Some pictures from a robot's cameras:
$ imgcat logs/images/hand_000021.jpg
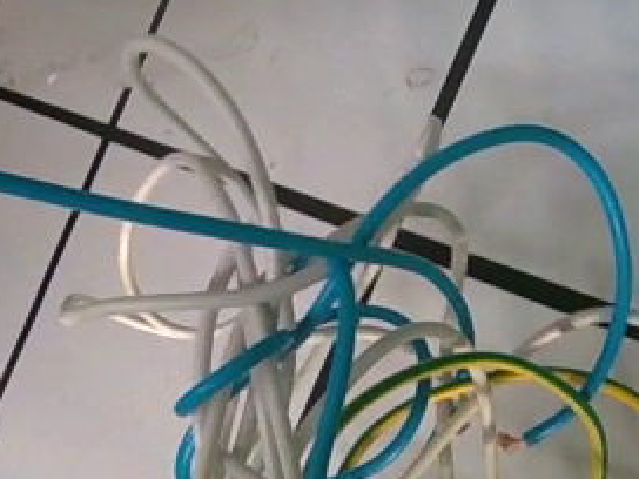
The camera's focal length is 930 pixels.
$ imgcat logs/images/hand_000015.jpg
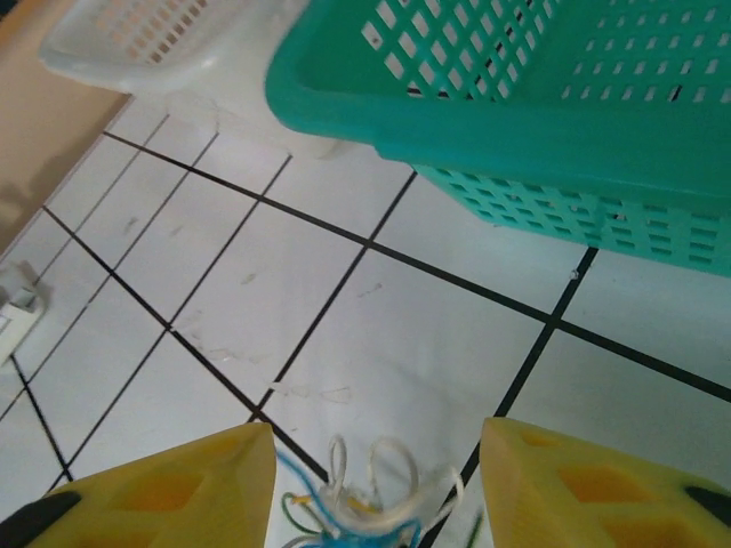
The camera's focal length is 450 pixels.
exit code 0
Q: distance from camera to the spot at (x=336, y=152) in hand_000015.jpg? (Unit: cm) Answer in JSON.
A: {"result_cm": 27.9}
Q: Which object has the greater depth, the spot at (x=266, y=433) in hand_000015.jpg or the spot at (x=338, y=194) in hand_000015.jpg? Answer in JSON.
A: {"result": "spot at (x=338, y=194) in hand_000015.jpg"}
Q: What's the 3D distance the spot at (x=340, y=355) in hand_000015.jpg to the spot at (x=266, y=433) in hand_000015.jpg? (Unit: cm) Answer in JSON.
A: {"result_cm": 12.2}
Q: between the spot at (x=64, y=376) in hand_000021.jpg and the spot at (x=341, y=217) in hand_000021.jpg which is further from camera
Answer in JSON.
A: {"result": "spot at (x=64, y=376) in hand_000021.jpg"}
